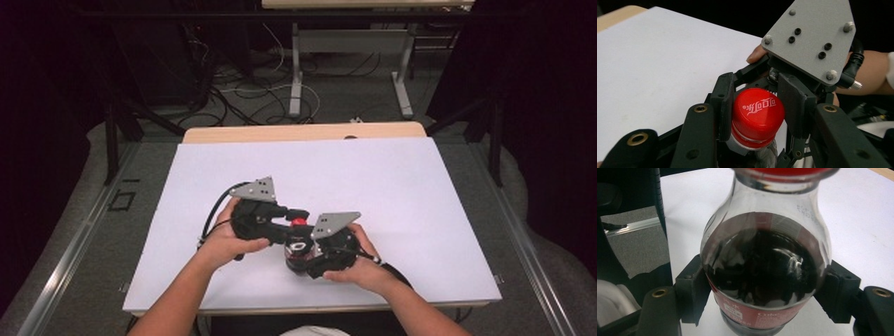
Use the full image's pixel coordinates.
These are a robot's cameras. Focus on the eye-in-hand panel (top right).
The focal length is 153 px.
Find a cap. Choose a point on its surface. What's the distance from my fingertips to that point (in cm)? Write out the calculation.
Where the fingertips would meet: at (758, 94), depth ~ 11.4 cm
Cap: at (757, 113), depth ~ 8.8 cm
Ahead = object depth - fingertip depth = 8.8 - 11.4 = -2.6 cm
Right of the fingertips ~ -0.3 cm
Down from the fingertips ~ 1.0 cm
Straight-line distance = sqrt(ahead**2 + right**2 + down**2) = sqrt((-2.6)**2 + (-0.3)**2 + 1.0**2) = 2.8 cm
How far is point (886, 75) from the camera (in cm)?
30.5
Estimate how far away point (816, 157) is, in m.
0.071
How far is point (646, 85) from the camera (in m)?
0.301
